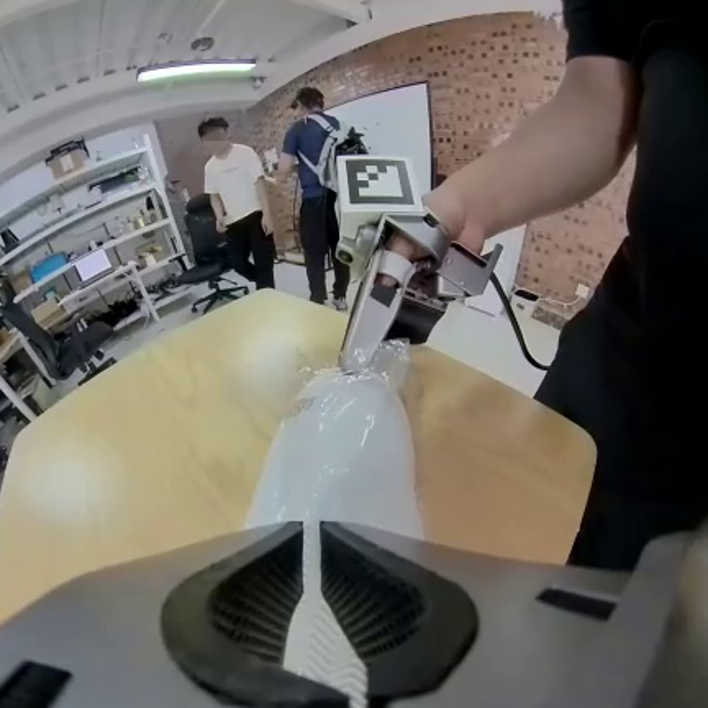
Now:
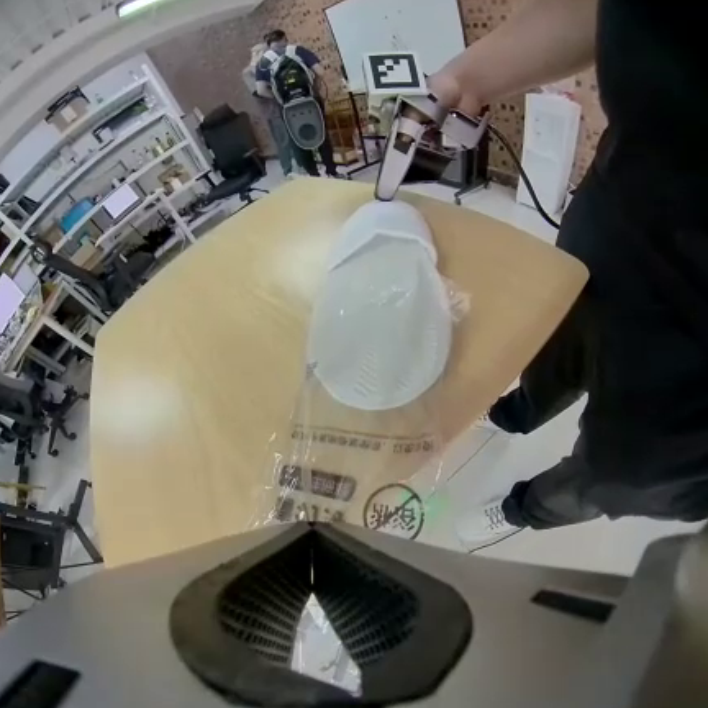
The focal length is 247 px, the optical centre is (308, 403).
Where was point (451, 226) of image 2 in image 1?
[444, 393]
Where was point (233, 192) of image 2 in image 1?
[203, 279]
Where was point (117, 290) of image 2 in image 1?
[68, 358]
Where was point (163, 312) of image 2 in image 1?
[81, 450]
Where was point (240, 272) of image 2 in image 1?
[176, 424]
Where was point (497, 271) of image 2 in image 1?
[505, 470]
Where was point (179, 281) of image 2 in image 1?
[108, 406]
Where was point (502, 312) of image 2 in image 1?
[515, 541]
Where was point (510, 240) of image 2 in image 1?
[512, 412]
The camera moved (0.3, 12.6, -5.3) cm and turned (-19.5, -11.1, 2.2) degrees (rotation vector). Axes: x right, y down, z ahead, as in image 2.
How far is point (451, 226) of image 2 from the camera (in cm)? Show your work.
Match in image 1: (444, 393)
Lens distortion: too large to triangulate
Estimated depth ~ 23.8 cm
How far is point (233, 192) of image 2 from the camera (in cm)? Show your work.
Match in image 1: (203, 279)
Lens distortion: too large to triangulate
Estimated depth ~ 180.1 cm
